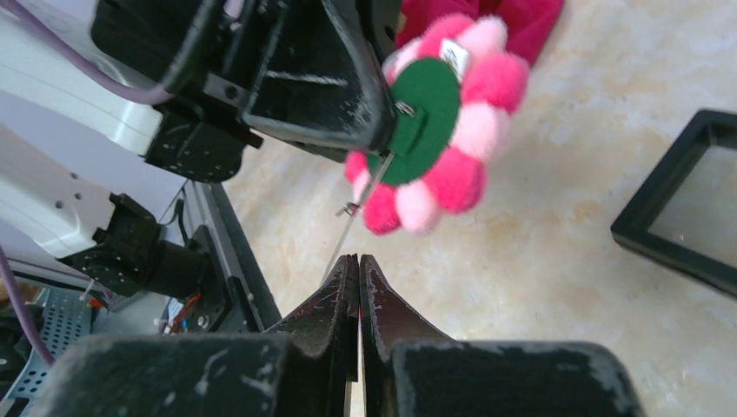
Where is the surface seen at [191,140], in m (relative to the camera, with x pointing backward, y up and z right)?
(-0.266, 0.050, -0.126)

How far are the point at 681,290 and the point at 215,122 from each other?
28.2 centimetres

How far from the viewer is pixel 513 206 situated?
23.4 centimetres

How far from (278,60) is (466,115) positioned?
0.344 ft

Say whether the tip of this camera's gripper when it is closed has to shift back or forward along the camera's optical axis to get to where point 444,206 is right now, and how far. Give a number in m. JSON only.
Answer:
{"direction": "back", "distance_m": 0.049}

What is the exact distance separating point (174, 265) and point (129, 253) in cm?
5.9

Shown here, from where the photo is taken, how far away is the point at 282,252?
39.4cm

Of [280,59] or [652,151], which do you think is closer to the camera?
[280,59]

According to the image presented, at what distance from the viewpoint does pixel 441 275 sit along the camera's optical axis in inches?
9.77

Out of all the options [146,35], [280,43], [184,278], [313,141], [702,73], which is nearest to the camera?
[313,141]

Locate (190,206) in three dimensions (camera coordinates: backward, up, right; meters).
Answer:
(-0.645, 0.008, -0.307)

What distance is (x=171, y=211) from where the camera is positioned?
2.306 ft

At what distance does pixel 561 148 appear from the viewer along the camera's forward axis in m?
0.228

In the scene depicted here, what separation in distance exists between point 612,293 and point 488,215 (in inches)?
3.30

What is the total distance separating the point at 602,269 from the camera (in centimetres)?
18.5

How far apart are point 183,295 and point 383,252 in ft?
0.966

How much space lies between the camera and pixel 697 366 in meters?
0.148

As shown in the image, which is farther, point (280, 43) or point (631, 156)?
point (631, 156)

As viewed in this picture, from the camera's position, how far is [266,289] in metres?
0.392

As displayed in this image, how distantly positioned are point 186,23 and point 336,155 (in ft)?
0.423

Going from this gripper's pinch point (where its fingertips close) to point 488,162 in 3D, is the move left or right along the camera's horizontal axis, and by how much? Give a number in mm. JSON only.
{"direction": "right", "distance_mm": 35}

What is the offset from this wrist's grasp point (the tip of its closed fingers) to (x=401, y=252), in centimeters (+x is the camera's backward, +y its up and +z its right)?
(-13.2, -1.0, 2.8)

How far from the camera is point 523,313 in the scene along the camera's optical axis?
0.202m

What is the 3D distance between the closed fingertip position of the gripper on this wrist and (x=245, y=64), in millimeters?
108

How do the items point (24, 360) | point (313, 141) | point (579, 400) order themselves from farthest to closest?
1. point (24, 360)
2. point (313, 141)
3. point (579, 400)

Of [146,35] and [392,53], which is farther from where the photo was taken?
[146,35]

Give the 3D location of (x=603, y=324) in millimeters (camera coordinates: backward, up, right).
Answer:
(-175, -53, 110)
